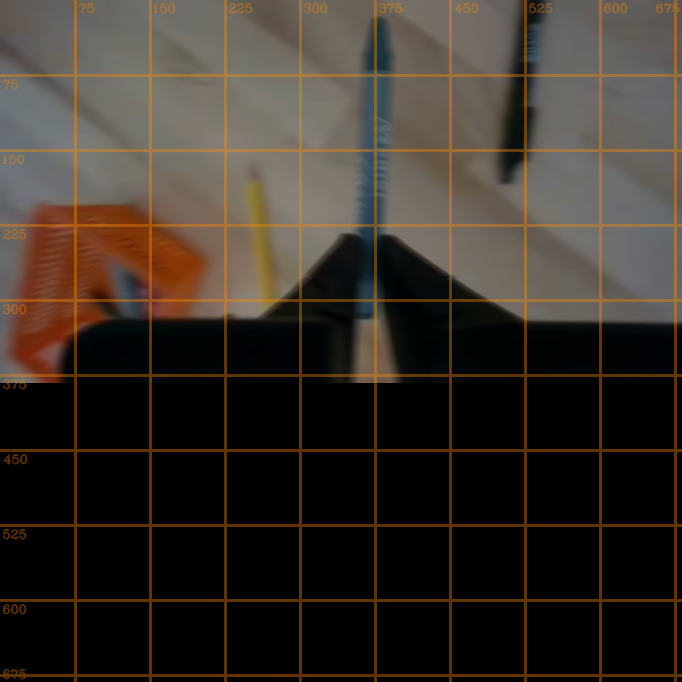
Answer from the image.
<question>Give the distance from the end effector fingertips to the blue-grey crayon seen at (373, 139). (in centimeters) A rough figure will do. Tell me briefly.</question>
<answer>4 cm in a straight line.</answer>
